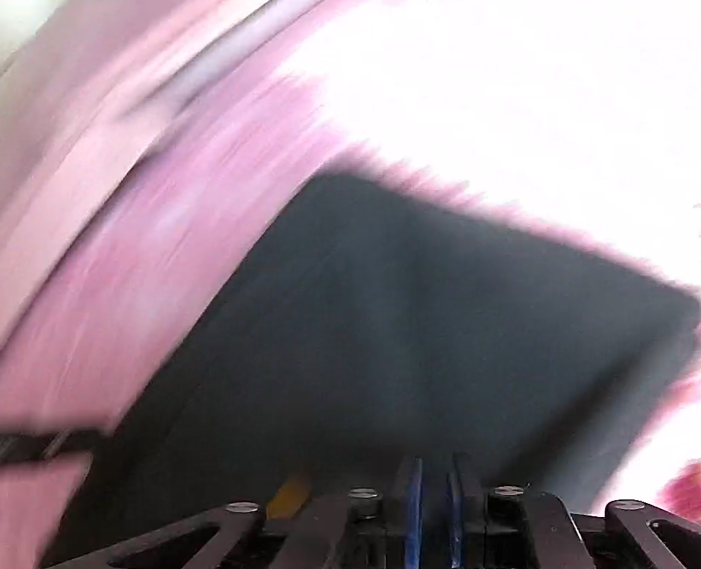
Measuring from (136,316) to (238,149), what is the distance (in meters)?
0.206

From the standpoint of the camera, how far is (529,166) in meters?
0.325

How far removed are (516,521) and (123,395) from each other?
0.385m

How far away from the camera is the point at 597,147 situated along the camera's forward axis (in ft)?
1.001

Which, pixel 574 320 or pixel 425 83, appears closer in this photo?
pixel 574 320

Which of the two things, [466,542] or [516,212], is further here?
[516,212]

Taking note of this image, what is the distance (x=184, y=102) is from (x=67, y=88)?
0.574ft

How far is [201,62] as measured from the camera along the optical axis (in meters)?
0.698

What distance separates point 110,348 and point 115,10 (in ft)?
1.550

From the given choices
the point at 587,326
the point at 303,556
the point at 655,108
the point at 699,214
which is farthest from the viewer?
the point at 655,108

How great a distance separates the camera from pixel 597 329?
189mm

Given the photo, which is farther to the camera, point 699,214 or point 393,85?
point 393,85

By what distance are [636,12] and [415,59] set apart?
0.705 feet

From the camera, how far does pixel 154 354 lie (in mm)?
416

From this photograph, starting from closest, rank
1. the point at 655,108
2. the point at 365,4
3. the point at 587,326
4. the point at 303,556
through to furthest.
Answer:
the point at 303,556
the point at 587,326
the point at 655,108
the point at 365,4

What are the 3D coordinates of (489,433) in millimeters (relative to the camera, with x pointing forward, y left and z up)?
(186, -49, -53)

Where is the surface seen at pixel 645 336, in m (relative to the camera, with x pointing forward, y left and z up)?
(0.177, -0.106, -0.017)

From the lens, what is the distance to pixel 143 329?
444 mm

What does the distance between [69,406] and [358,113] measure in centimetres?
37.1

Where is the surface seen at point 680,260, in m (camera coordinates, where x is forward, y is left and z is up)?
(0.227, -0.156, 0.015)

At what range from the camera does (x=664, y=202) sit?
25.3cm

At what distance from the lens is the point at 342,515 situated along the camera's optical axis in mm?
88

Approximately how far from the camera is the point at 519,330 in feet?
0.679
